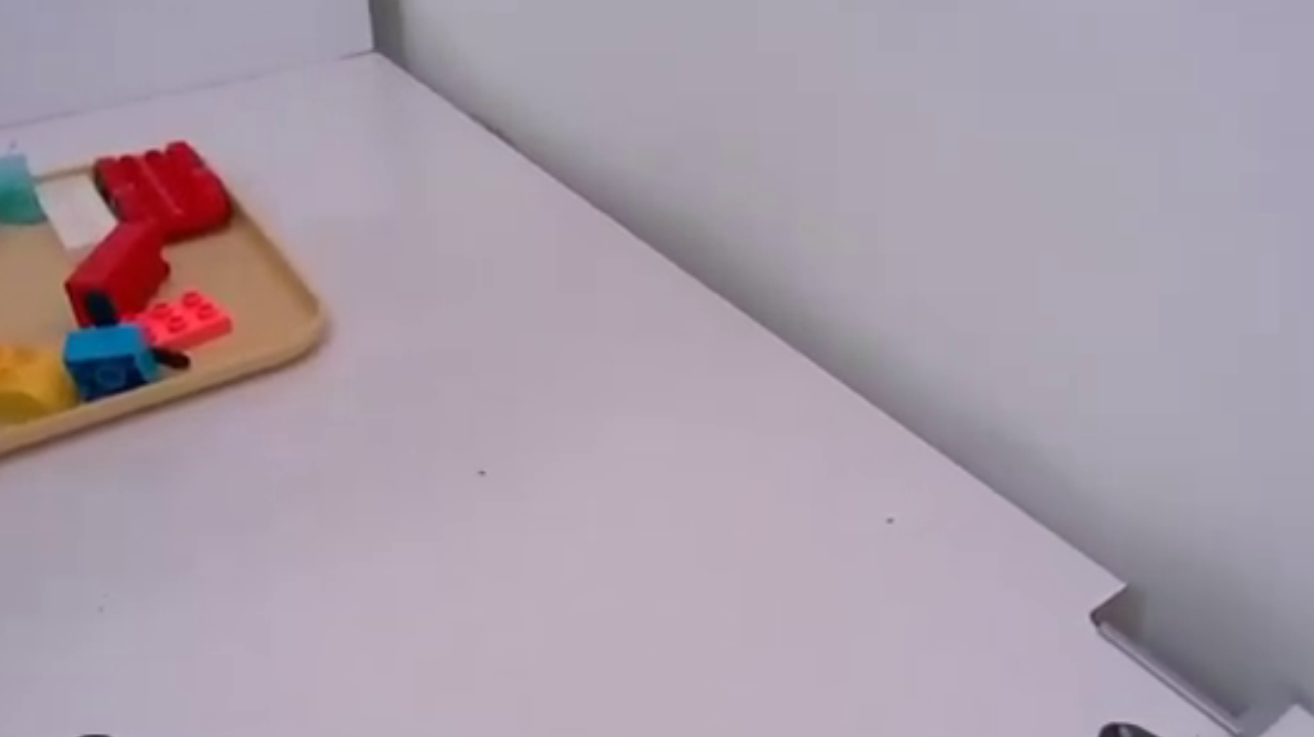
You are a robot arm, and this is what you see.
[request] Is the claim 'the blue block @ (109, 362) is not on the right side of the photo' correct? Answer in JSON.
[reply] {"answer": "yes"}
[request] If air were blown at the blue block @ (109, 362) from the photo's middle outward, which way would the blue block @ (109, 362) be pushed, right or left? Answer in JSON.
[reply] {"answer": "left"}
